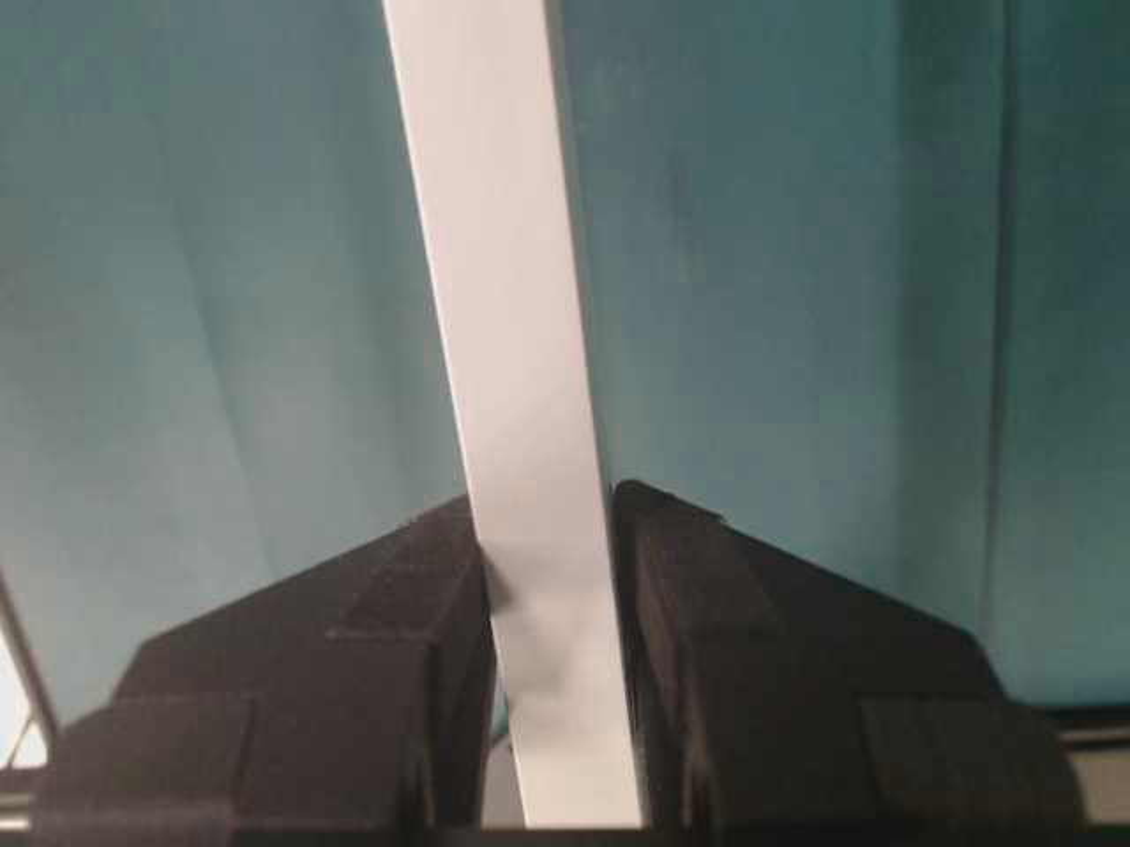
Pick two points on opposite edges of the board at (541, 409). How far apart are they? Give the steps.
Real span ≈ 1.4 cm
Edges: (456, 420), (589, 404)
Apparent span = √((589 - 456)² + (420 - 404)²) = 134 px
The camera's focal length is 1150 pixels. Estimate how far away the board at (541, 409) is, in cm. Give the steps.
Distance from the camera = focal length × real span / apparent span = 1150 × 1.4 / 134 = 12.0 cm
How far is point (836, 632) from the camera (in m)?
0.091
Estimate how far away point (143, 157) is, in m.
0.466
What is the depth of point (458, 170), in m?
0.110
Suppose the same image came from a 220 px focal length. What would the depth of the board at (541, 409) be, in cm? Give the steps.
Distance from the camera = focal length × real span / apparent span = 220 × 1.4 / 134 = 2.3 cm
